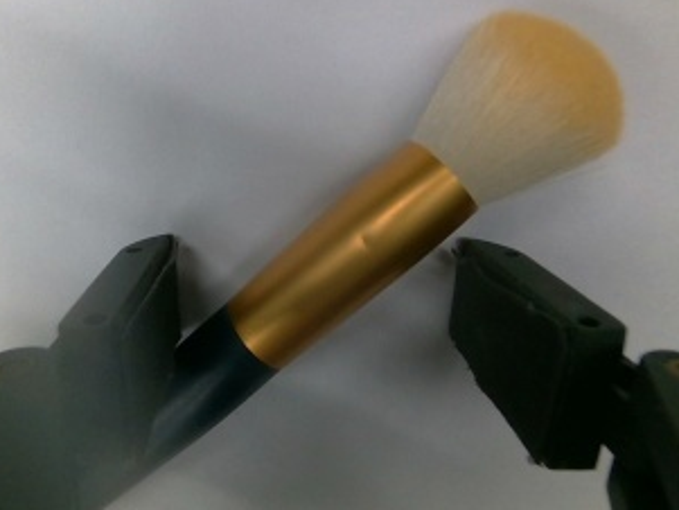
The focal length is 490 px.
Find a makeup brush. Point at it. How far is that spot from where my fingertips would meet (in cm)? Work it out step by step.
Where the fingertips would meet: at (310, 266), depth ≈ 11.2 cm
Makeup brush: at (461, 161), depth ≈ 7.2 cm
Forward = object depth − fingertip depth = 7.2 − 11.2 = -4.0 cm
Right of the fingertips ≈ 1.9 cm
Down from the fingertips ≈ -1.8 cm
Total distance = √(forward² + right² + down²) = √((-4.0)² + 1.9² + (-1.8)²) = 4.8 cm
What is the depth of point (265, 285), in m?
0.08
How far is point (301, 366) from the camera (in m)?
0.11
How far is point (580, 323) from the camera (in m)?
0.06
